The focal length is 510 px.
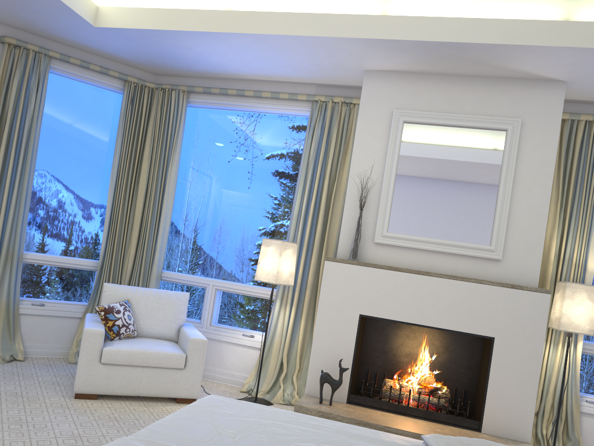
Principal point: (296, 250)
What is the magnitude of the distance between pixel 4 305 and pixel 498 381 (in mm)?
3615

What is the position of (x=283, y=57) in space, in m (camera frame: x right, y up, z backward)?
(-0.09, 1.38, -3.68)

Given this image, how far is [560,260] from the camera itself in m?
3.61

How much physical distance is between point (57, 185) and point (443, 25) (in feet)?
10.4

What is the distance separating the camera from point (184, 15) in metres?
3.49

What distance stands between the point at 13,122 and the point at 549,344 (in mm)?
4261

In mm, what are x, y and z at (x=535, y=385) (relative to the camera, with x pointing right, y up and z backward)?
(1490, -843, -3207)

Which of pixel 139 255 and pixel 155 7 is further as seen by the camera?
pixel 139 255

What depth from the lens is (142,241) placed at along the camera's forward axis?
14.4 ft

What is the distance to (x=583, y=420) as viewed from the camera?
11.7ft

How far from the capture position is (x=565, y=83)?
11.0 ft

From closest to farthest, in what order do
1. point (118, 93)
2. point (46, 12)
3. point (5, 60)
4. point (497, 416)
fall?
point (497, 416) < point (46, 12) < point (5, 60) < point (118, 93)

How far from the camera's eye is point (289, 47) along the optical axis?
11.5 ft

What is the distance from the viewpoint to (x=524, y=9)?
304cm

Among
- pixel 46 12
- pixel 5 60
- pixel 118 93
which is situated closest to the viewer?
pixel 46 12

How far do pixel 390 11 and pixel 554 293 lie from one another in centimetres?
221

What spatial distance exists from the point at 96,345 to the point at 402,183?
2.29 m

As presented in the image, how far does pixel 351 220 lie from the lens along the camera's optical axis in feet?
11.9

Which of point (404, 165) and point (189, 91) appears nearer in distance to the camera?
point (404, 165)

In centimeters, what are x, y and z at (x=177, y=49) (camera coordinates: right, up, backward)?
(-89, 150, -383)

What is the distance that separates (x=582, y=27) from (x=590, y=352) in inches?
84.2

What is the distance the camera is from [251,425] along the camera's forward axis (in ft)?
5.44

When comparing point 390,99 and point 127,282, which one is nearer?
point 390,99
